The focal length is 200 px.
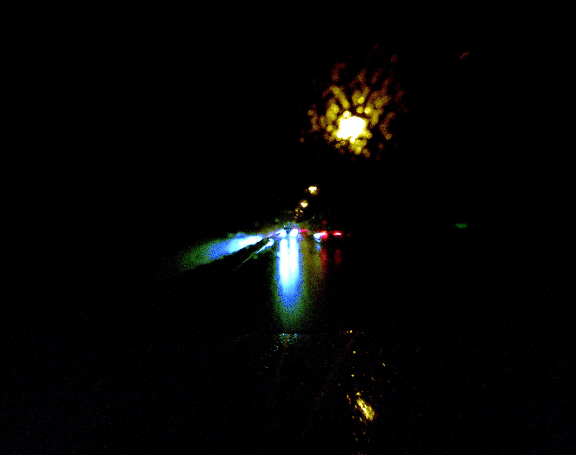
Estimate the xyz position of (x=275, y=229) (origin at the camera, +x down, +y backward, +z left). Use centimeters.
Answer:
(-5, -4634, 316)

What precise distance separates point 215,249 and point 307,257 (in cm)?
478

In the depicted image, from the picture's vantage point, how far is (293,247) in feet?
54.8

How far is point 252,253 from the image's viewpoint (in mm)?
12301

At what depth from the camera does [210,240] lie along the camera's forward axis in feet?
28.9

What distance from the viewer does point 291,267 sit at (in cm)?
851

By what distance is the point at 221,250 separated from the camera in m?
9.97

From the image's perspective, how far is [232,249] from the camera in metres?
11.8

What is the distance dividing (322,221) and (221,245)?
35.0 meters

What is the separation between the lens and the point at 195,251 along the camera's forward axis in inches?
291

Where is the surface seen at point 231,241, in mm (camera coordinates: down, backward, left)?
(675, -11478, 3289)

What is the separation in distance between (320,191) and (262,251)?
345 inches

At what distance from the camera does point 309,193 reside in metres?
20.9

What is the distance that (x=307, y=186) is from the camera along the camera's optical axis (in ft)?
57.1

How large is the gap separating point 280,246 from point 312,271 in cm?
1114

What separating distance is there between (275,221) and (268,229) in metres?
15.7

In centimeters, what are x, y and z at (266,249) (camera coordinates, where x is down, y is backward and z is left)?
(155, -1581, 175)
